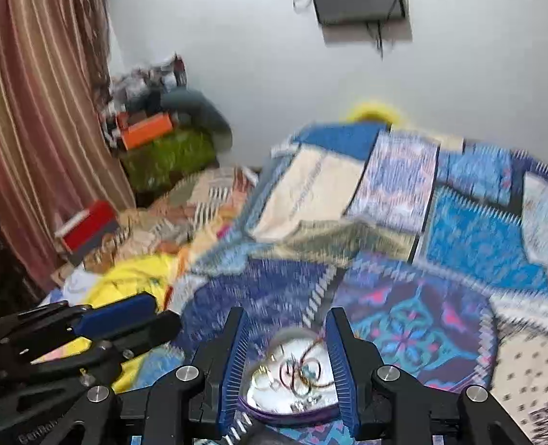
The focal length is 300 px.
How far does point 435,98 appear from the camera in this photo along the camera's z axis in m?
1.153

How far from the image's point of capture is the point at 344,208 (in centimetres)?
62.2

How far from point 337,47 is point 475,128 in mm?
759

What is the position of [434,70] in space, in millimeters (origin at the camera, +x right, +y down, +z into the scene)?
(710, -701, 1077)

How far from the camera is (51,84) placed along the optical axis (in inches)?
52.23

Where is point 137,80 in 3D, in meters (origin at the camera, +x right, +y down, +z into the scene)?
(-0.811, -0.854, 1.498)

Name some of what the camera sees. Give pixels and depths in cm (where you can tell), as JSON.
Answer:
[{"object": "quilt", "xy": [461, 224], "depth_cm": 52.0}, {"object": "striped curtain", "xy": [3, 93]}]

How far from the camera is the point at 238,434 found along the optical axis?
0.747ft

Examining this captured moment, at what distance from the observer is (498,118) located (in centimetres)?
103.0

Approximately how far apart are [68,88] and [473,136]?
2303mm

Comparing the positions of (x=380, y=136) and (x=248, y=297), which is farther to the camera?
(x=380, y=136)

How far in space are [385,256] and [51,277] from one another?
1435 millimetres

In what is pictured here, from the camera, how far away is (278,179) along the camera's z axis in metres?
0.685

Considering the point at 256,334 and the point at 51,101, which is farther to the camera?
the point at 51,101

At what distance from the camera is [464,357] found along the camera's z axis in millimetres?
231

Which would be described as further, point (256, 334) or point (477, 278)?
point (477, 278)

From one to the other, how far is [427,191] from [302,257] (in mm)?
358

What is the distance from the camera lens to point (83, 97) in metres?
1.535
